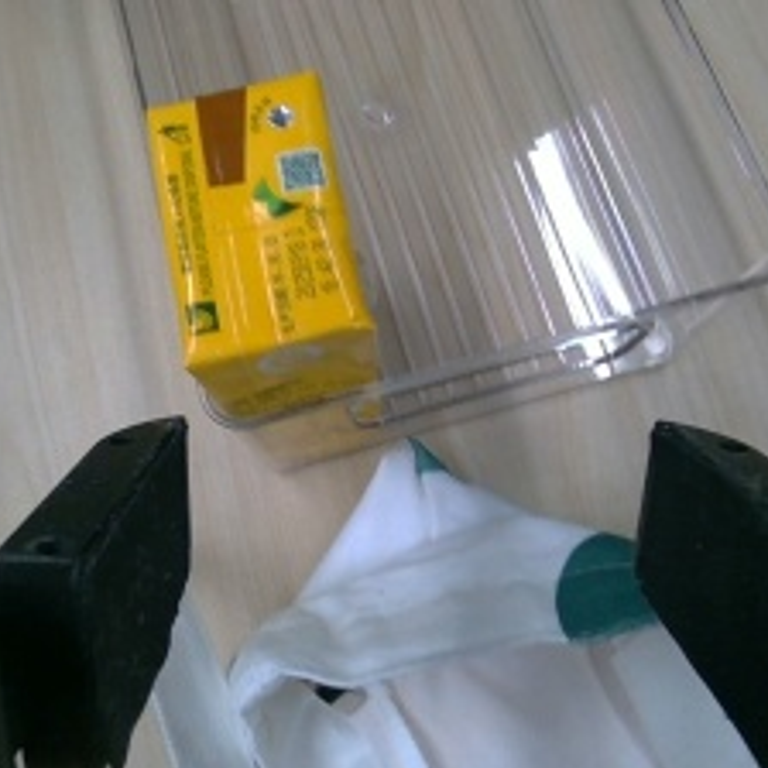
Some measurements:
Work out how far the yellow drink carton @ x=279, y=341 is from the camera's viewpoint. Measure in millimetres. 153 mm
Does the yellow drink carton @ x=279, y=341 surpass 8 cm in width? No
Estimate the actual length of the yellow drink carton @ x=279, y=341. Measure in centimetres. 7.3 cm
